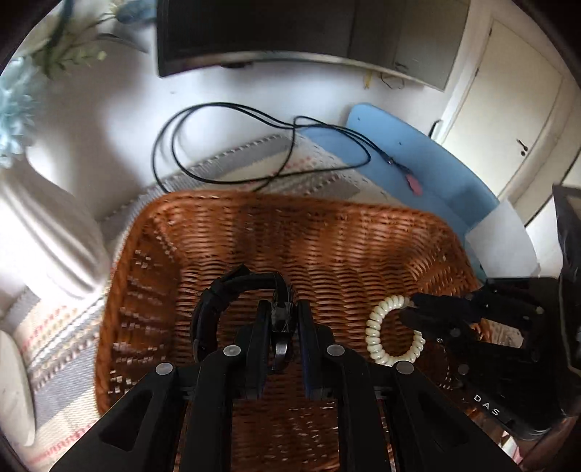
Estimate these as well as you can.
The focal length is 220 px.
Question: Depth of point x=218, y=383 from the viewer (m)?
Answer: That's 0.06 m.

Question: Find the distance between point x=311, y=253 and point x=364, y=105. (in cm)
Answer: They're about 33 cm apart.

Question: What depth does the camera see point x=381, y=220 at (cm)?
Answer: Close to 18 cm.

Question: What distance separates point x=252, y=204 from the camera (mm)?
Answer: It's 169 mm away.

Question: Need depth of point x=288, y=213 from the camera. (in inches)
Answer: 7 in, roughly.

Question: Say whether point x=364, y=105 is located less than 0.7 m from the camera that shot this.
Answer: Yes

